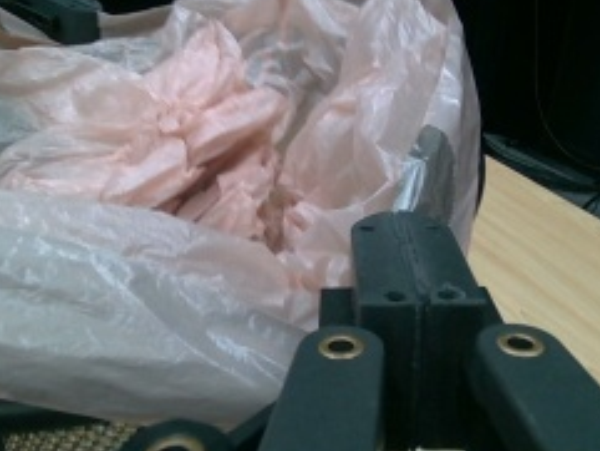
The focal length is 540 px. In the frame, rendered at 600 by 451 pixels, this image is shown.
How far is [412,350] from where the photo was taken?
0.262 ft

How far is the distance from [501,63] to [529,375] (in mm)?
1788

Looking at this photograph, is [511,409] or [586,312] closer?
[511,409]

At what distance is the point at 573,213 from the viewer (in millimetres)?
591

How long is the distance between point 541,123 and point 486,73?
0.241 m

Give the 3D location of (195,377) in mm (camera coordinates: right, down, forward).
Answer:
(-20, 30, 108)

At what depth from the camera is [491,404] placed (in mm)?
65

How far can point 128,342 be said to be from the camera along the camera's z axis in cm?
10.8

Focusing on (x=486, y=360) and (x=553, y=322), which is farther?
(x=553, y=322)

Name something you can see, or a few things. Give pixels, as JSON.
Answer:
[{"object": "bag", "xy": [70, 257]}]

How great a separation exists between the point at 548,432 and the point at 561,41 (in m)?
1.755

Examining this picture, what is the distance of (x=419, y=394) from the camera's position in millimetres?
81

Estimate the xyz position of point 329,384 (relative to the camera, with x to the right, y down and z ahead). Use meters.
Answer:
(0.004, 0.019, 0.064)

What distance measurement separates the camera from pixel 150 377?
0.349ft

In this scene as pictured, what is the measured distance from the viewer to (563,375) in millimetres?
63

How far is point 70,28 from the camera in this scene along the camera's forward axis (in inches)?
11.33

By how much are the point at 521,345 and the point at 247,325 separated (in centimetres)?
6.4

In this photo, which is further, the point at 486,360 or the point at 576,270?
the point at 576,270
